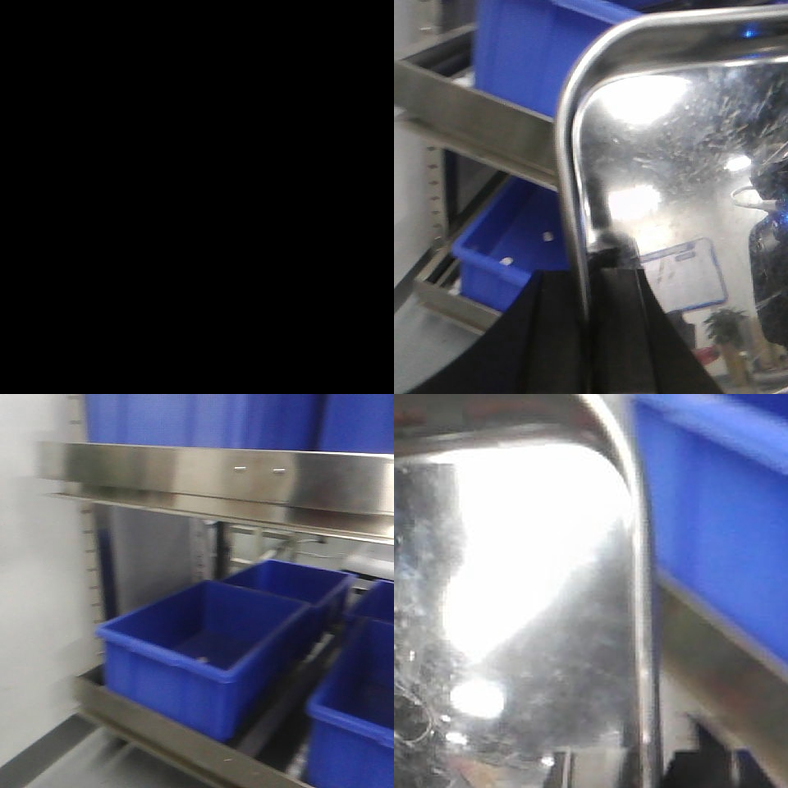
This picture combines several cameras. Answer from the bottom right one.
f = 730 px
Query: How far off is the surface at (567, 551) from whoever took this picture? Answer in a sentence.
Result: The distance between the lens and the surface at (567, 551) is 6 in.
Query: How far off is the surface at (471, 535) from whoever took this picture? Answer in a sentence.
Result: The distance between the lens and the surface at (471, 535) is 6 in.
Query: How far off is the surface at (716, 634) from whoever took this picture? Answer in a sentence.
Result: The distance between the lens and the surface at (716, 634) is 20 in.
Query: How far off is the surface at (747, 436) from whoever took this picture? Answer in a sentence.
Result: The distance between the lens and the surface at (747, 436) is 15 in.
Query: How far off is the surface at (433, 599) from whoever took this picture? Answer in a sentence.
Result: The distance between the lens and the surface at (433, 599) is 6 in.
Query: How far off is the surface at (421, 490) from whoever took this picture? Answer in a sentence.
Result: The distance between the lens and the surface at (421, 490) is 7 in.
